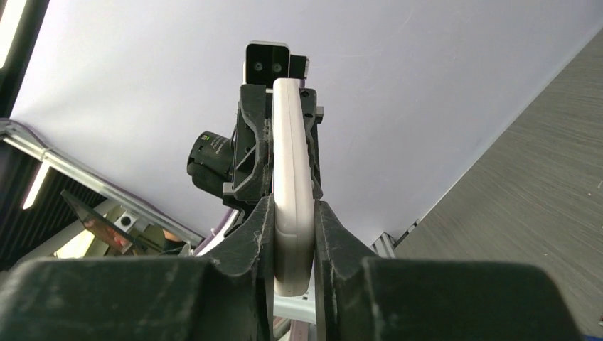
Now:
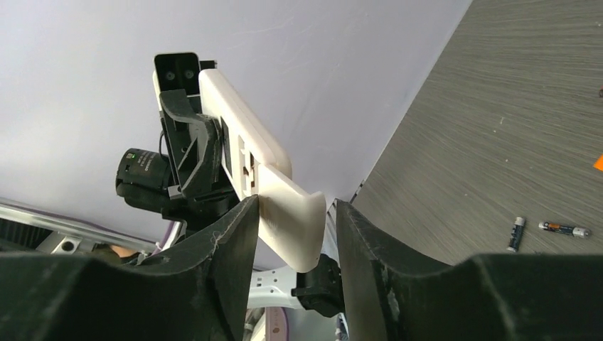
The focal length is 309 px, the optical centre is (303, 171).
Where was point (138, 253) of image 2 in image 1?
[183, 243]
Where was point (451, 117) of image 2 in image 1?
[534, 172]
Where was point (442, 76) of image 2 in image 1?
[527, 129]
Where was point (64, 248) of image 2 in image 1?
[122, 222]
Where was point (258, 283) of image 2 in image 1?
[304, 296]
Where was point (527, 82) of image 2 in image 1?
out of view
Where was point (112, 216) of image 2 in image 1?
[169, 201]
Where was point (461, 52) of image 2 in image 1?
[552, 109]
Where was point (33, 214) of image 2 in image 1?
[104, 184]
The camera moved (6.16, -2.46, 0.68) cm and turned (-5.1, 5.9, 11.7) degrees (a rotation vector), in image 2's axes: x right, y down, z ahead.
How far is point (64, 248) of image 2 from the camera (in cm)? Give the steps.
Match in image 1: (122, 222)
Lens distortion: small
Corrected for the turn = (122, 222) rotated by (5.1, -5.9, -11.7) degrees = (93, 237)
Shift in x = 93 − 64 = 29 px
Pixels from centre = 93 − 303 = -210 px
Depth = (focal length × move right − pixels from centre × move ahead) / shift = (309 × 6.16 − (-210) × 0.68) / 29 = (1903.44 − (-142.8)) / 29 = 2046.24 / 29 = 70.6 cm
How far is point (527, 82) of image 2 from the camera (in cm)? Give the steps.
Match in image 1: out of view, so can't triangulate
Estimated depth ≈ 42.8 cm
